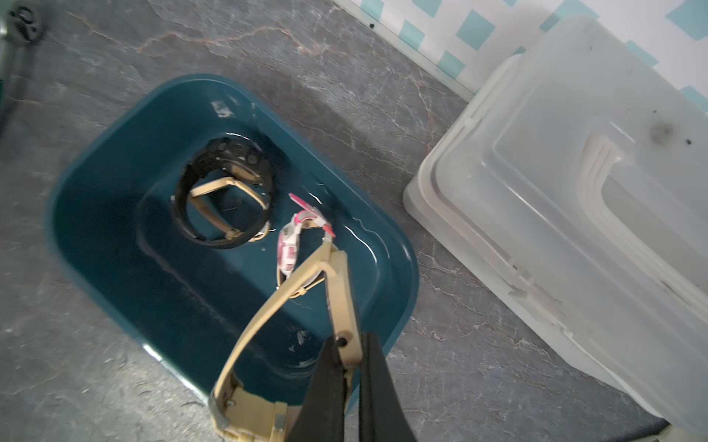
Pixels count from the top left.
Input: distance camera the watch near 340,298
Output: About 7.4 cm.
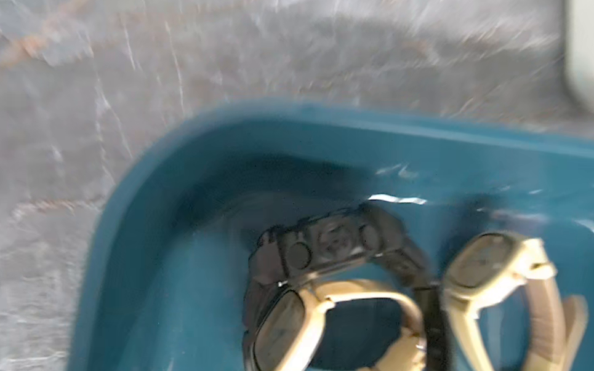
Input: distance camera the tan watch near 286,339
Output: About 14.4 cm.
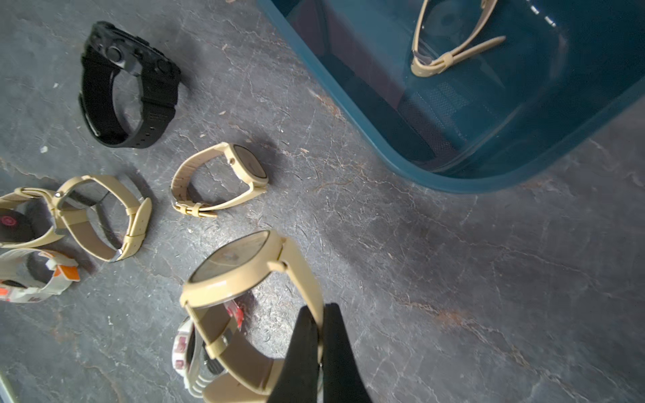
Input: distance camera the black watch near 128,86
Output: About 20.8 cm.
